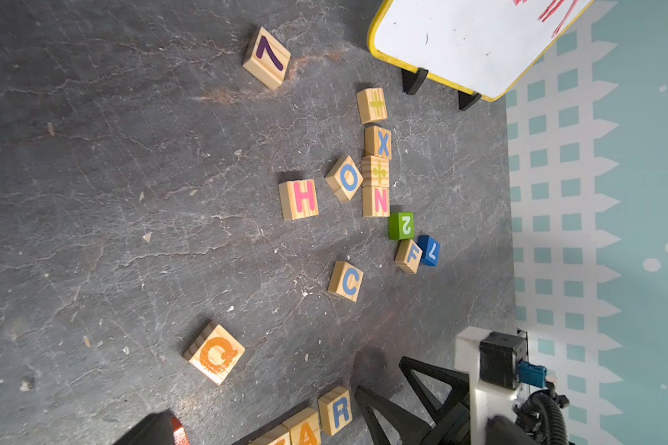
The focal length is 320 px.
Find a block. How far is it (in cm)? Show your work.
Location: (268, 55)
Opposite edges: (254, 75), (281, 43)
Span in pixels = √((281 - 254)² + (75 - 43)²) = 42 px
Physical span ≈ 3.4 cm
Depth = focal length × physical span / span in pixels = 320 × 3.4 / 42 = 25.9 cm
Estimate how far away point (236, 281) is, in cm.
24.9
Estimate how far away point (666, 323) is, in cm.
52.4
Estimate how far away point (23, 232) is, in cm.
16.9
